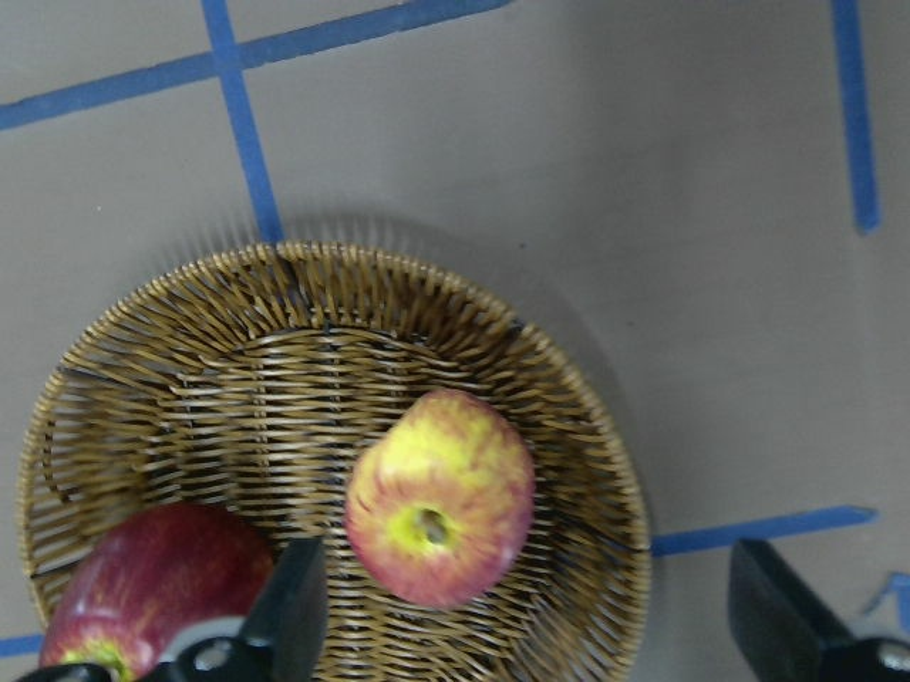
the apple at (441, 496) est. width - 70 mm.
